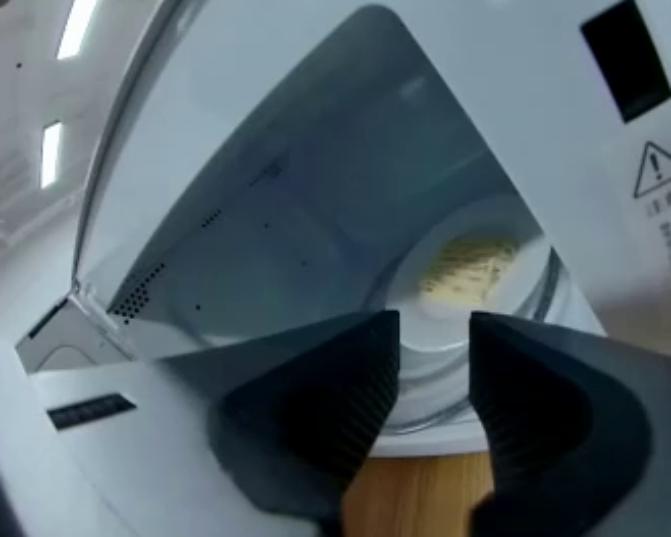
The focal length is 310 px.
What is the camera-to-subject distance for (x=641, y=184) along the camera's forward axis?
43mm

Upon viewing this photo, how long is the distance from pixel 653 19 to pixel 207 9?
89 millimetres

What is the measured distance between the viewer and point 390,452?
220 mm

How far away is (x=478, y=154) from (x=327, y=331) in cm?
26.0

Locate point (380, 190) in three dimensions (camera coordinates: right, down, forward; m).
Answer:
(0.050, -0.089, 0.350)

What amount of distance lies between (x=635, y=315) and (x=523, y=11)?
3.71 inches

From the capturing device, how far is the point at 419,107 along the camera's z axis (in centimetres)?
27.2

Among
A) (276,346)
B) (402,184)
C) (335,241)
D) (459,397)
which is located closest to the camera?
(276,346)

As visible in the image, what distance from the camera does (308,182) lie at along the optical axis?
1.286 ft

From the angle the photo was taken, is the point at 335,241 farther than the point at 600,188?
Yes

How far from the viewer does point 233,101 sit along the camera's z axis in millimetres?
66

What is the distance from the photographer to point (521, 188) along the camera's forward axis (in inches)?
2.21

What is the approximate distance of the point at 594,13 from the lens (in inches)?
1.02

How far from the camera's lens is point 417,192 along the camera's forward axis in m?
0.325

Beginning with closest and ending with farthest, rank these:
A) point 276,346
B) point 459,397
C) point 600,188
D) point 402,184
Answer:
point 600,188 < point 276,346 < point 459,397 < point 402,184

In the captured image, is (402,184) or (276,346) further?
(402,184)

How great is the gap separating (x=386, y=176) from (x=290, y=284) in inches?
6.53

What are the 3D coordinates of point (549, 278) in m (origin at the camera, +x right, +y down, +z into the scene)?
(0.130, 0.014, 0.166)

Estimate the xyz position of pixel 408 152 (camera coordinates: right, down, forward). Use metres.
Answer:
(0.075, -0.122, 0.305)

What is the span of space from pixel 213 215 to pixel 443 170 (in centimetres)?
24.6

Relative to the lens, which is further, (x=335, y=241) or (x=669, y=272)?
(x=335, y=241)

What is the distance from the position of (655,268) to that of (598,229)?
0.025 metres

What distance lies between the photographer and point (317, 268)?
405 mm
